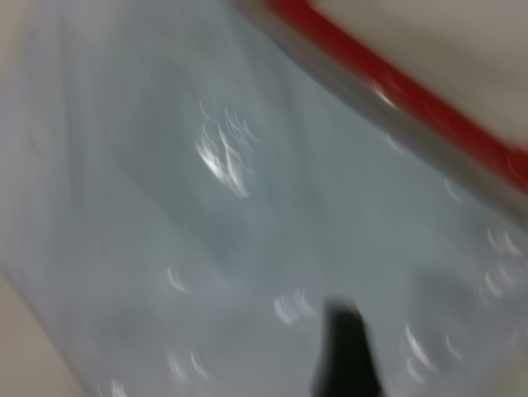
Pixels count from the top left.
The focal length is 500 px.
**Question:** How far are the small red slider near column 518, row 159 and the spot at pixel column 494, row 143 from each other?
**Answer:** 10 mm

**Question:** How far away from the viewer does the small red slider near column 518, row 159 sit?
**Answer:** 175 mm

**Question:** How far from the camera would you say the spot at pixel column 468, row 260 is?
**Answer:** 188 mm

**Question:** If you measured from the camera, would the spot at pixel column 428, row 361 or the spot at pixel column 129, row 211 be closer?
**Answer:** The spot at pixel column 428, row 361

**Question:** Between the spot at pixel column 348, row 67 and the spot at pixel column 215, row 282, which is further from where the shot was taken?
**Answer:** The spot at pixel column 215, row 282

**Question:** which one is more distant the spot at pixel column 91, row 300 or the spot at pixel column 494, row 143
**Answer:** The spot at pixel column 91, row 300

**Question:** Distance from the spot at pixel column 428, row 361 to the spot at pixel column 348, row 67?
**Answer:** 122 mm

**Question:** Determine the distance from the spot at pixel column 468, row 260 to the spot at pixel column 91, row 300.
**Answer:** 209 mm

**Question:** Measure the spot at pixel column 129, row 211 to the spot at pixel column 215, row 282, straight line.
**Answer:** 68 mm

